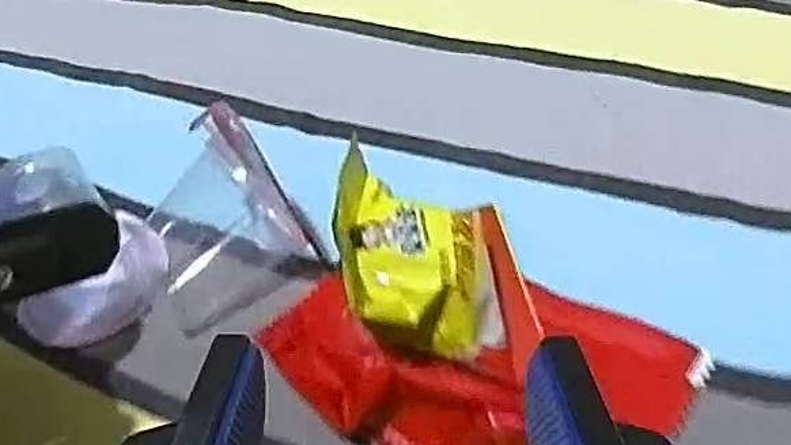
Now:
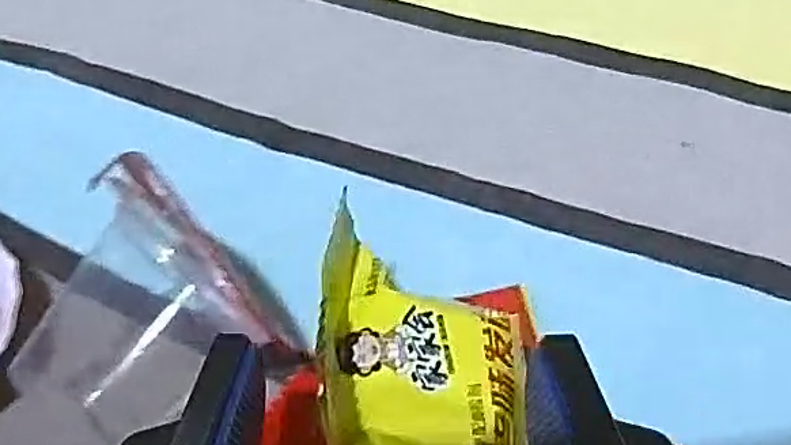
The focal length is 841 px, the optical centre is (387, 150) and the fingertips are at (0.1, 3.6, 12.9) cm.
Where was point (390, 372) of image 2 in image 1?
[386, 246]
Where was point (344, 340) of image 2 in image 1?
[355, 230]
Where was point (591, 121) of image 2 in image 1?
[545, 103]
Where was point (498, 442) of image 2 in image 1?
[459, 286]
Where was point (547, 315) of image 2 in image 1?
[511, 232]
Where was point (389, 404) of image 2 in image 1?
[386, 265]
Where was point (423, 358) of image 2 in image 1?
[409, 236]
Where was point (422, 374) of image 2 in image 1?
[408, 246]
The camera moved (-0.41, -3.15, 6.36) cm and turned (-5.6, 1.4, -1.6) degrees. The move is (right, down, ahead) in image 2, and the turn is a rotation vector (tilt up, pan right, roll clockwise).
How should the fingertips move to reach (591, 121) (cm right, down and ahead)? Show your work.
In image 1: (545, 103)
Lens distortion: small
Without the rotation = (545, 103) rotated by (5.6, -1.4, 1.6) degrees = (528, 24)
Shift in y = 24 - 121 = -97 px
Pixels from centre = 24 - 150 = -126 px
Depth = (focal length * move down - pixels from centre * move ahead) / shift = (841 * (-3.15) - (-126) * 6.36) / (-97) = (-2649.15 - (-801.36)) / (-97) = -1847.79 / (-97) = 19.0 cm
Right of the camera = (x - centre x) * depth / focal length = (591 - 387) * 19.0 / 841 = 4.6 cm
Down from the camera = (y - centre y) * depth / focal length = (121 - 150) * 19.0 / 841 = -0.7 cm
From the fingertips = (right, down, depth) - fingertips = (4.6, -0.7, 19.0) - (0.1, 3.6, 12.9) = (4.5, -4.3, 6.1) cm
Between the fingers? no
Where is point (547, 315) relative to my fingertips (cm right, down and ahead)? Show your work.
In image 1: (511, 232)
Lens distortion: small
Without the rotation = (511, 232) rotated by (5.6, -1.4, 1.6) degrees = (488, 153)
Shift in y = 153 - 315 = -162 px
Pixels from centre = 153 - 150 = 3 px
Depth = (focal length * move down - pixels from centre * move ahead) / shift = (841 * (-3.15) - 3 * 6.36) / (-162) = (-2649.15 - 19.08) / (-162) = -2668.23 / (-162) = 16.5 cm
Right of the camera = (x - centre x) * depth / focal length = (547 - 387) * 16.5 / 841 = 3.1 cm
Down from the camera = (y - centre y) * depth / focal length = (315 - 150) * 16.5 / 841 = 3.2 cm
From the fingertips = (right, down, depth) - fingertips = (3.1, 3.2, 16.5) - (0.1, 3.6, 12.9) = (3.0, -0.4, 3.6) cm
Between the fingers? no
